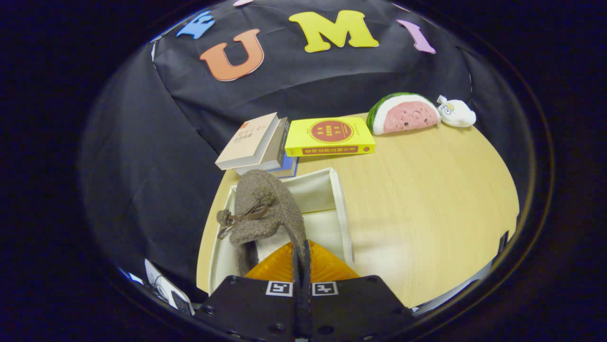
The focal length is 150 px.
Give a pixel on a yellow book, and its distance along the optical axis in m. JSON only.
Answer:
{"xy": [329, 137], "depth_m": 0.444}

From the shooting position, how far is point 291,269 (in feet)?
0.30

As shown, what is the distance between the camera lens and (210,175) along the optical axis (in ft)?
2.79

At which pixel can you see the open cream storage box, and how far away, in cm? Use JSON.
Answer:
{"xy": [339, 199], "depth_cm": 17.8}

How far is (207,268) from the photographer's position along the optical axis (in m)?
0.27

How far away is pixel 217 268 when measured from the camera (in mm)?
155

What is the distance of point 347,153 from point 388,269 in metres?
0.37

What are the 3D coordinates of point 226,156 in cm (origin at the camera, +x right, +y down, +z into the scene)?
(-25.3, -6.0, 42.9)

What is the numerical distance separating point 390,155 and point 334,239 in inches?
12.73

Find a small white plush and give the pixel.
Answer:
(456, 113)

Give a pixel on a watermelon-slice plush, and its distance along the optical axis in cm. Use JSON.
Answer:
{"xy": [403, 114], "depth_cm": 39.2}

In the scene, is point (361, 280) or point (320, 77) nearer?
point (361, 280)

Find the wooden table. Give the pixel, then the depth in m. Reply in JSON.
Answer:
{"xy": [427, 199], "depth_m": 0.279}

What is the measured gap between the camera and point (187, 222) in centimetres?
65.7

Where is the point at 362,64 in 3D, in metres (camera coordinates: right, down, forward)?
(0.256, -0.588, 0.495)

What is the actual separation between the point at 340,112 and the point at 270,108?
0.36 meters

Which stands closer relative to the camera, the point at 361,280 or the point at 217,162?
the point at 361,280

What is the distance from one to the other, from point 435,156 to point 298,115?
659 millimetres

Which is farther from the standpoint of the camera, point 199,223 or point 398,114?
point 199,223

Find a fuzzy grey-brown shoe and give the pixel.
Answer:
(265, 209)

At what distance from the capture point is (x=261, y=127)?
0.50 metres

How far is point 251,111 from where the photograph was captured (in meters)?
0.71

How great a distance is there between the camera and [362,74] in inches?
21.32
